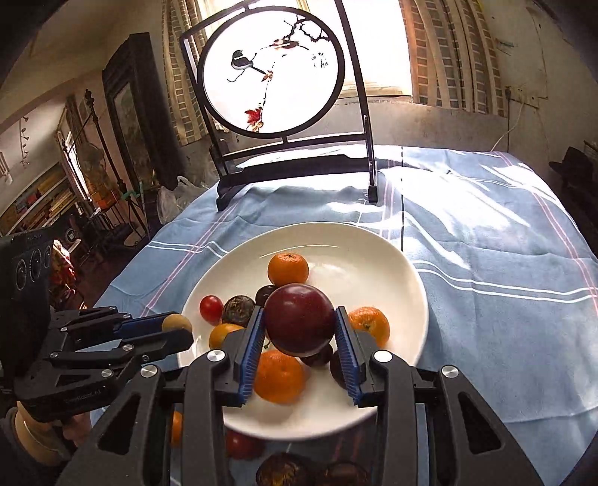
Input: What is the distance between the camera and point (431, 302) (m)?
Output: about 0.199m
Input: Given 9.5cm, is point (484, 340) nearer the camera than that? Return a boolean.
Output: false
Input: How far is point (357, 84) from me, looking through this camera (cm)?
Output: about 31.6cm
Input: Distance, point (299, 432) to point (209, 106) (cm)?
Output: about 55.3cm
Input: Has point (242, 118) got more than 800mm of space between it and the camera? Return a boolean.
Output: false
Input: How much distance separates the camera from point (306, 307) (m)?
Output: about 0.106m
